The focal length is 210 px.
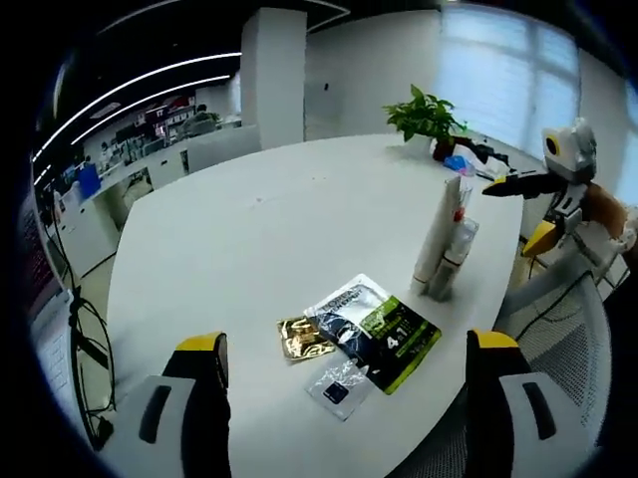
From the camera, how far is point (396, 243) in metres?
0.406

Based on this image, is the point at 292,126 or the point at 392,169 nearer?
the point at 392,169

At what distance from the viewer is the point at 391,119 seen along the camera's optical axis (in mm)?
913

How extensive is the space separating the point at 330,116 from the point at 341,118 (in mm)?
221

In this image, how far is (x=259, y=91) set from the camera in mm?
1911

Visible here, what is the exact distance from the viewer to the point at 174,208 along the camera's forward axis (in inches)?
20.54

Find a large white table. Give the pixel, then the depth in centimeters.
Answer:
(249, 239), 40.7 centimeters

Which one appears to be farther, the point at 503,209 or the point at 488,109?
the point at 488,109

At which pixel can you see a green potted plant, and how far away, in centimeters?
(427, 112), 79.9 centimeters

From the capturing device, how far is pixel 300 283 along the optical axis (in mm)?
324

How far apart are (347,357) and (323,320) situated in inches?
2.45

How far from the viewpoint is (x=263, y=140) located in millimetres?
2390

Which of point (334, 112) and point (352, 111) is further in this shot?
point (334, 112)

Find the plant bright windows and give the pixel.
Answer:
(498,71)

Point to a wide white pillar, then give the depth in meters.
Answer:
(272,75), 1.860 meters

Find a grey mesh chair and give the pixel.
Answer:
(568, 329)

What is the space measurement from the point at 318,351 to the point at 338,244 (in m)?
0.211

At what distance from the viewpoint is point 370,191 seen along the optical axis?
58.8cm

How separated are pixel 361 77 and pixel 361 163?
221.9 centimetres

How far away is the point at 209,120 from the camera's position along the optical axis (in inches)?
102.73

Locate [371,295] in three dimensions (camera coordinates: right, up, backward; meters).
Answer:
(0.048, -0.075, -0.305)

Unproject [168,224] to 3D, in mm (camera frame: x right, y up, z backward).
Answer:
(-485, 58, -453)
